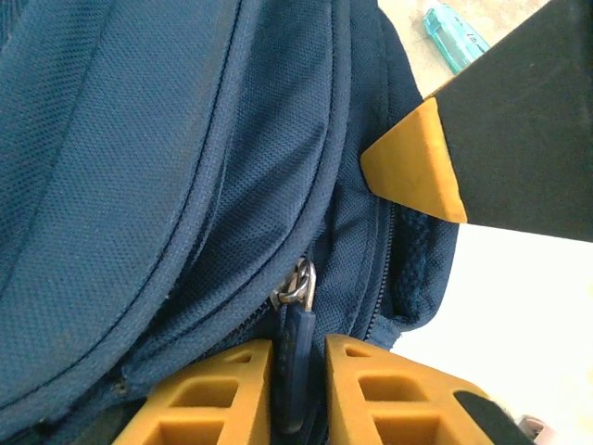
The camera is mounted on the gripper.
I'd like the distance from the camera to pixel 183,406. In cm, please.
6.5cm
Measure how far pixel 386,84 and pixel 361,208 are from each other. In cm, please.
4.5cm
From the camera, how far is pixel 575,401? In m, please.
0.196m
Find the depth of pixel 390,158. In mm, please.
110mm
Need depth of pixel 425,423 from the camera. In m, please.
0.059m
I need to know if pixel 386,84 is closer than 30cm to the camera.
Yes
